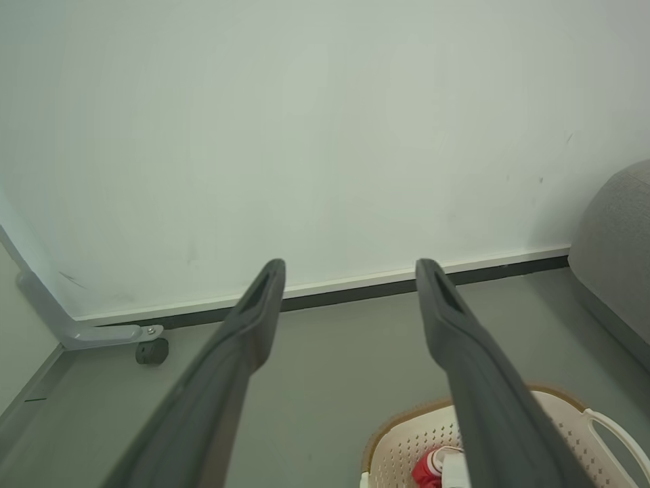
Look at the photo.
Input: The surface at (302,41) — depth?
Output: That's 53.3 cm.
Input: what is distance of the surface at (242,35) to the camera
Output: Estimated at 52.4 cm.
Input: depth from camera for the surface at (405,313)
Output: About 74.4 cm from the camera.
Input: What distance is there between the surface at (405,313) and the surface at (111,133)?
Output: About 67.5 cm, straight-line.
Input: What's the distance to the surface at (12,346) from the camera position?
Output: Roughly 58.7 cm.
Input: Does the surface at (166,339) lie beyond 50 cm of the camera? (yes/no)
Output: yes
